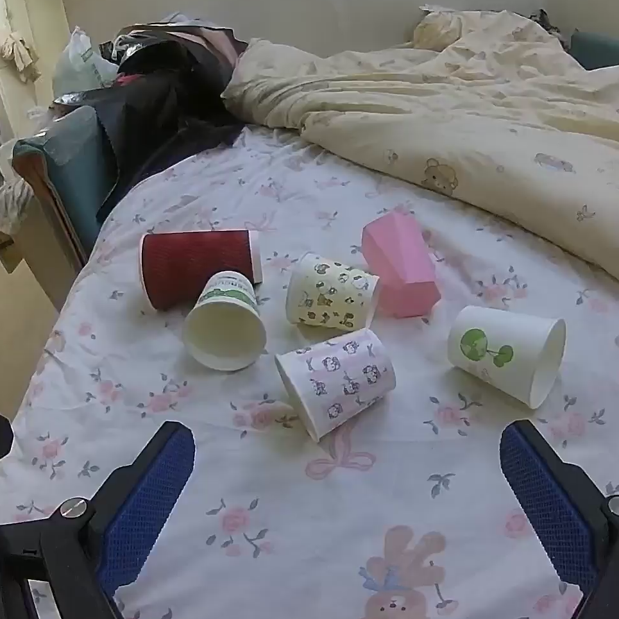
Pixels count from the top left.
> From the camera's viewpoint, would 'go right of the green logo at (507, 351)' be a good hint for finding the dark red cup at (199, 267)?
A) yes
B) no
B
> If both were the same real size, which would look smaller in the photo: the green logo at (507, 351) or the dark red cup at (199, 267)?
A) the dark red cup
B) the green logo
A
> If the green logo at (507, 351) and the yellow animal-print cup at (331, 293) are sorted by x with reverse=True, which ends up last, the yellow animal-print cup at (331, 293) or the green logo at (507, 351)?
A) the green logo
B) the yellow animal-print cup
B
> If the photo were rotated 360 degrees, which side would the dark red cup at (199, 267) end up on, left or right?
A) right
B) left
B
